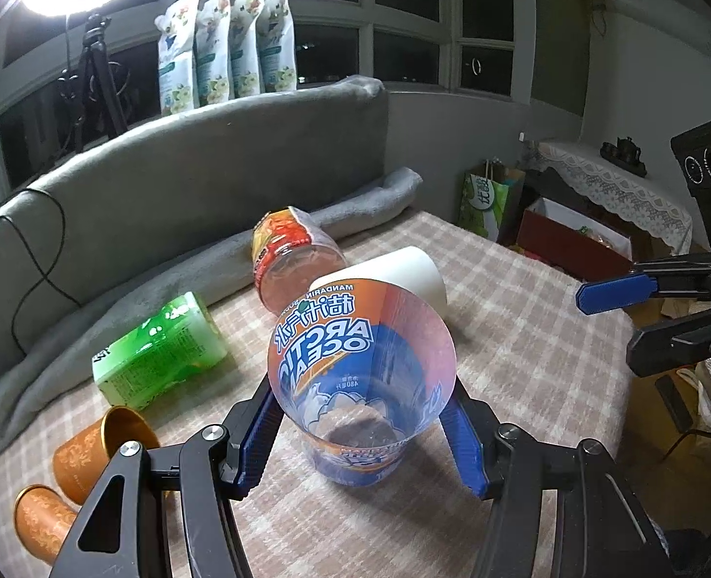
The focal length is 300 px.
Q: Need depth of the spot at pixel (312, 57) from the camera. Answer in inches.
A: 39.4
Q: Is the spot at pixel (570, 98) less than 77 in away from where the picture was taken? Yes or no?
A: yes
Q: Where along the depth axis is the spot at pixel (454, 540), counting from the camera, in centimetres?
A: 12.9
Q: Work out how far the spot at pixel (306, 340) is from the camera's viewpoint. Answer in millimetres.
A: 116
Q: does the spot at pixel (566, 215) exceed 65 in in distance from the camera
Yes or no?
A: no
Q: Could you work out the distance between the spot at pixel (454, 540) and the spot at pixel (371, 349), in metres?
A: 0.139
